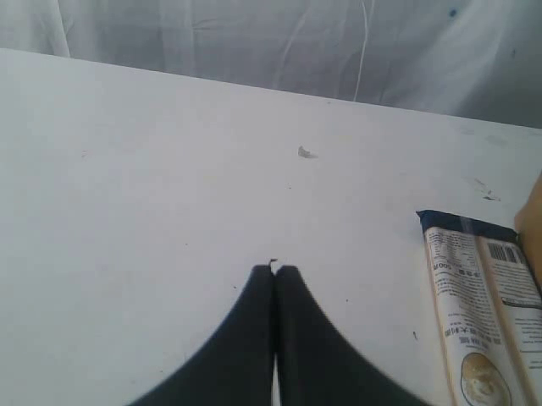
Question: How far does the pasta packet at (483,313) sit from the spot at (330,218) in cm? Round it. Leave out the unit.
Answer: 15

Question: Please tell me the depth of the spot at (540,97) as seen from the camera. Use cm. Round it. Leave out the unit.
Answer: 75

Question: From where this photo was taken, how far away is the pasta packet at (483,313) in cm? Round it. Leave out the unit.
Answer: 32

